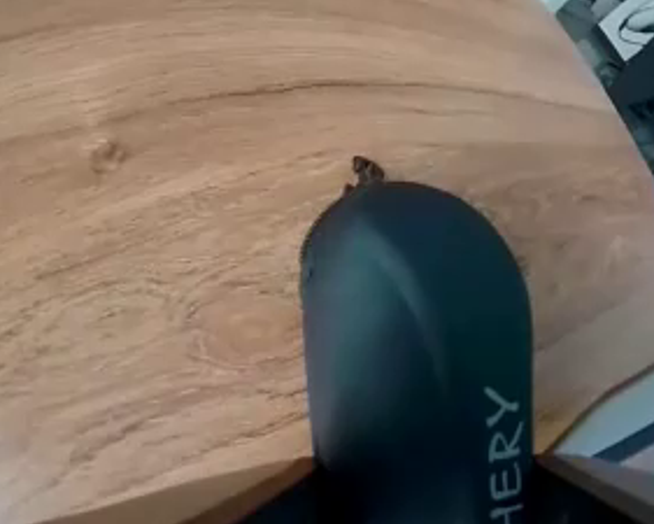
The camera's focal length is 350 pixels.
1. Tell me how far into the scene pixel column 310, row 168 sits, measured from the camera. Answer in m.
About 0.164 m.
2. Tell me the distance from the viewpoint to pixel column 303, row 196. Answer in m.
About 0.158 m.
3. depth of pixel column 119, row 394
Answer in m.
About 0.116 m.
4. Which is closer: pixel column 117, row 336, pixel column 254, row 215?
Pixel column 117, row 336.
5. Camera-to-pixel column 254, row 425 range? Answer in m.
About 0.123 m.
